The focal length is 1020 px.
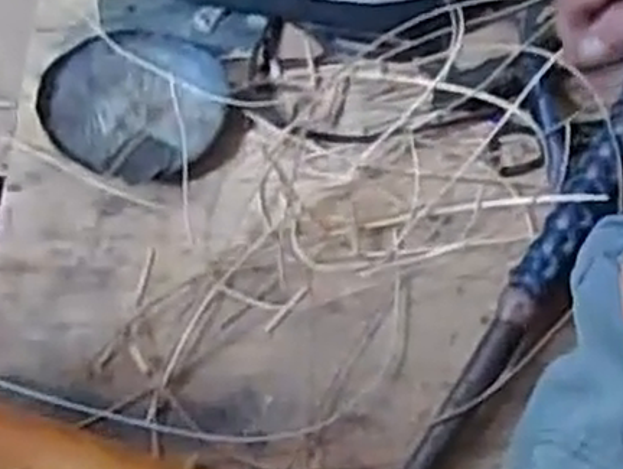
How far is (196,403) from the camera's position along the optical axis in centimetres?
49.2

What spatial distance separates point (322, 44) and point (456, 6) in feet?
0.269

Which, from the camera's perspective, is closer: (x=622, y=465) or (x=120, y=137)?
(x=622, y=465)

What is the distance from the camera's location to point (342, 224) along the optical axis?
0.538 m

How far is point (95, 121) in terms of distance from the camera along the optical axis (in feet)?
1.850

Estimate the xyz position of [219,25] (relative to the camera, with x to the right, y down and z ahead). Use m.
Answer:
(-0.055, -0.125, 0.621)

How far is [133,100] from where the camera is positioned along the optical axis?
578 mm

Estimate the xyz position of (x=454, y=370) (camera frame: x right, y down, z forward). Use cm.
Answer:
(7.1, 6.7, 50.2)

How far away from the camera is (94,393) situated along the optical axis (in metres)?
0.498

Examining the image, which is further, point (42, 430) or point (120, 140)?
point (120, 140)

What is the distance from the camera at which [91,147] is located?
553 millimetres

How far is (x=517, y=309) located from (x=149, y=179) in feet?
0.680

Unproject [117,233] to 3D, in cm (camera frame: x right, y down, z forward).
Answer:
(-10.2, -0.1, 54.7)

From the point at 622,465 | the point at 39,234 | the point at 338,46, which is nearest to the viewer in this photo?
the point at 622,465

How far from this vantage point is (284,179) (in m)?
0.561

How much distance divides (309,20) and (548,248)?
0.678 feet

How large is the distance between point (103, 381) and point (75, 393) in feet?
0.046

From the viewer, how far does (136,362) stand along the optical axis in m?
0.504

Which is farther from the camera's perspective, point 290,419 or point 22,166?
point 22,166

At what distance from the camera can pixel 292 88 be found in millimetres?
595

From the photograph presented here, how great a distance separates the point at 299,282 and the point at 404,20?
0.173 meters

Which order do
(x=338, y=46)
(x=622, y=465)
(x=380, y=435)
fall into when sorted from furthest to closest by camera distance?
(x=338, y=46) > (x=380, y=435) > (x=622, y=465)

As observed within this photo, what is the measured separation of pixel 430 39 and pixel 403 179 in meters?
0.088
